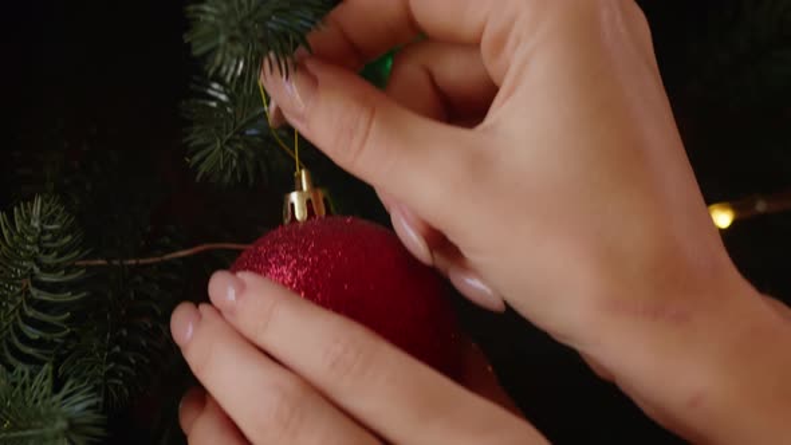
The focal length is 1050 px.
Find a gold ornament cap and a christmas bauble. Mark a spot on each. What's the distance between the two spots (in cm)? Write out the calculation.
Gold ornament cap: pixel (303, 200), depth ≈ 29.5 cm
Christmas bauble: pixel (362, 282), depth ≈ 26.6 cm
Difference across the image ≈ 2.8 cm
Depth difference = 29.5 - 26.6 = 2.9 cm
Distance = sqrt(difference across the image^2 + depth difference^2) = sqrt(2.8^2 + 2.9^2) = 4.0 cm
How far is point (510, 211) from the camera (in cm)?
26.3
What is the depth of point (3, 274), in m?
0.286
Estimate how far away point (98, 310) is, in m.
0.310
